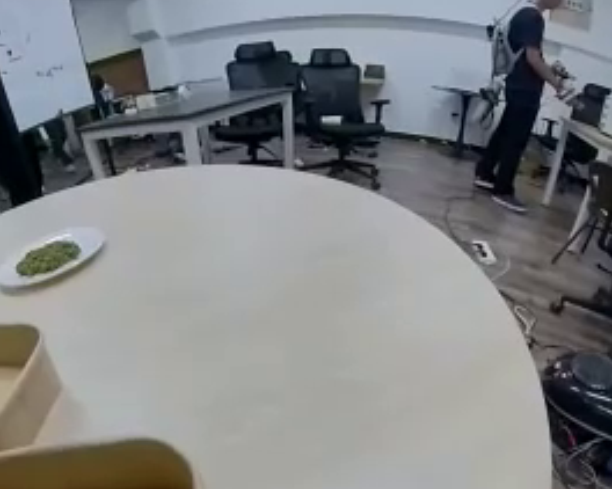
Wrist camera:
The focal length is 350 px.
measured distance the surface at (x=443, y=181) to the surface at (x=337, y=73):
132cm
camera range to the surface at (x=432, y=105):
445cm
nearer of the surface at (x=529, y=295) and the surface at (x=337, y=73):
The surface at (x=529, y=295)
viewer distance to the surface at (x=443, y=181):
341cm
